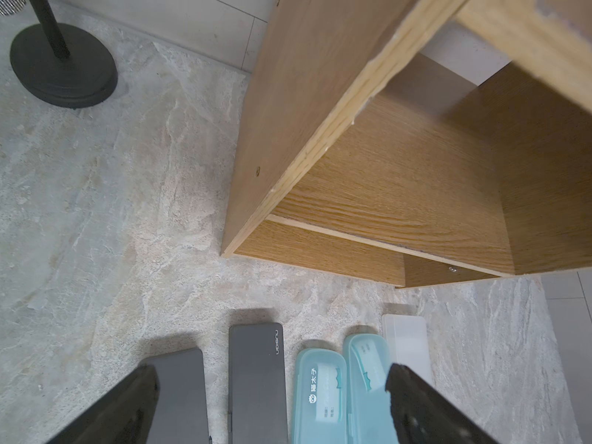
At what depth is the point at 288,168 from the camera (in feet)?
0.45

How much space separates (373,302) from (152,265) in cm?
33.7

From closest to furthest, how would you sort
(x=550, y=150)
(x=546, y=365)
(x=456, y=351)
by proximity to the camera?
(x=550, y=150), (x=456, y=351), (x=546, y=365)

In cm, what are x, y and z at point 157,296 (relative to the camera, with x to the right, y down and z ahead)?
(-16.8, 8.5, 28.3)

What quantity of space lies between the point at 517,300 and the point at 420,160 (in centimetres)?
51.4

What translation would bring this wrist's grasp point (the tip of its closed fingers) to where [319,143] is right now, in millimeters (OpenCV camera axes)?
(19, -88, 24)

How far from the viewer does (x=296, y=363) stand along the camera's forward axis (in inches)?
13.08

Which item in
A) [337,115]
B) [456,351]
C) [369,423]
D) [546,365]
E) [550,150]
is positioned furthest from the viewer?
[546,365]

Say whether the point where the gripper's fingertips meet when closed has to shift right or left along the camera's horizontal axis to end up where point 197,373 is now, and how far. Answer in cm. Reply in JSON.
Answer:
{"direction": "left", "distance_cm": 10.0}

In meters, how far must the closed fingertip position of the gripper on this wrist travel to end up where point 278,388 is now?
0.24

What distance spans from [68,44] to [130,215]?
22.6 cm

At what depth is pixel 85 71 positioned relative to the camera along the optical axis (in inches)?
12.02

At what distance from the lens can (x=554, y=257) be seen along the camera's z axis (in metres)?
0.28

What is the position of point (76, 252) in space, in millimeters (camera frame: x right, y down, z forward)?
(-250, 32, 260)

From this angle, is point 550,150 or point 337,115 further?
point 550,150

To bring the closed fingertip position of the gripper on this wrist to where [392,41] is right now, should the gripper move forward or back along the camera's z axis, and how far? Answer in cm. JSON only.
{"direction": "back", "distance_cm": 1.7}

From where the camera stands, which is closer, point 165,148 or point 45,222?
point 45,222

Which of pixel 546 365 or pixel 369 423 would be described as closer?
pixel 369 423

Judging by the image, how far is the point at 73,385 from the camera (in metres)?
0.23

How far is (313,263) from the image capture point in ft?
1.20

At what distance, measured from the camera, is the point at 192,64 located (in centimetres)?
39.6

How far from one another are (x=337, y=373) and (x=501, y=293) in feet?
1.47

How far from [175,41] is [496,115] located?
0.48m

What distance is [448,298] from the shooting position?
495mm

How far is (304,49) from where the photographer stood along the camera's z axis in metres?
0.15

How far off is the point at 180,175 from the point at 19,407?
279mm

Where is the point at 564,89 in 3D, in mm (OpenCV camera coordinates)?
(82, -38, 87)
